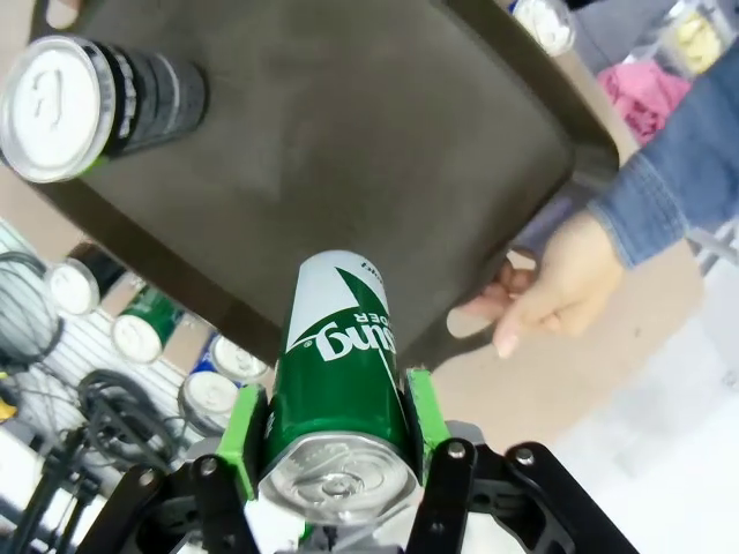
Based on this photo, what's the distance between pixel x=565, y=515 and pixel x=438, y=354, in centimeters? 25.9 centimeters
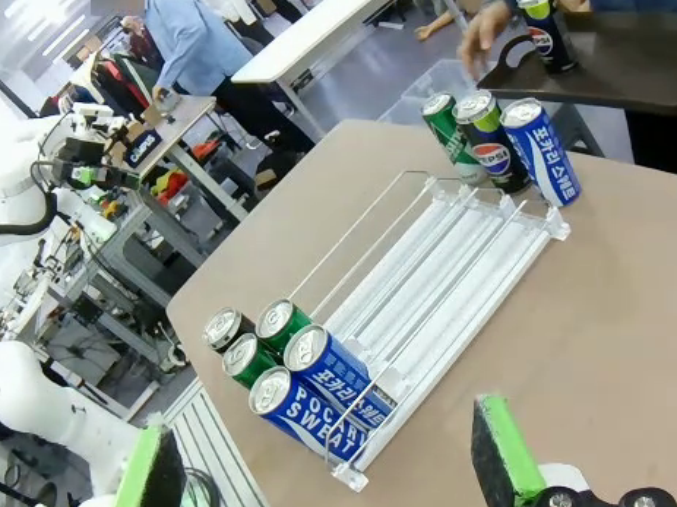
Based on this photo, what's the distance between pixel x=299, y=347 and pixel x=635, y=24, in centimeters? 73.3 centimeters
